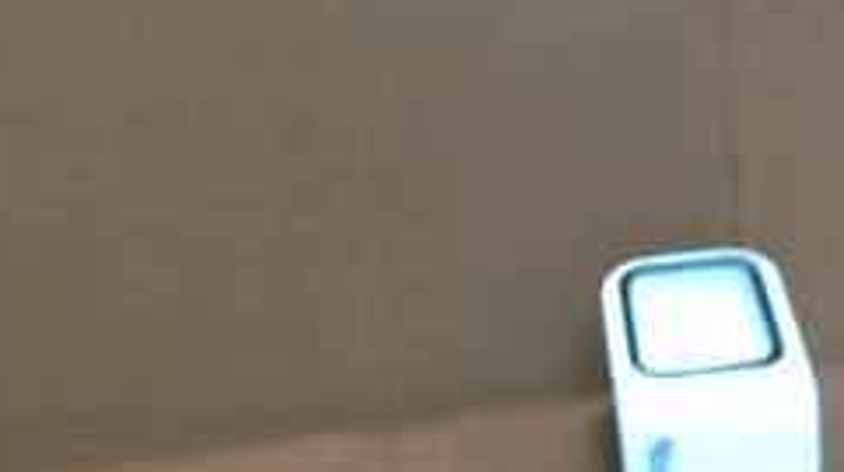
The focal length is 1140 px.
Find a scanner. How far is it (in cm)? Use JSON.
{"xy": [716, 382], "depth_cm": 51.5}
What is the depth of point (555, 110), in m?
0.60
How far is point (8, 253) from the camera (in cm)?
63.7
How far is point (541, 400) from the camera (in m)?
0.67
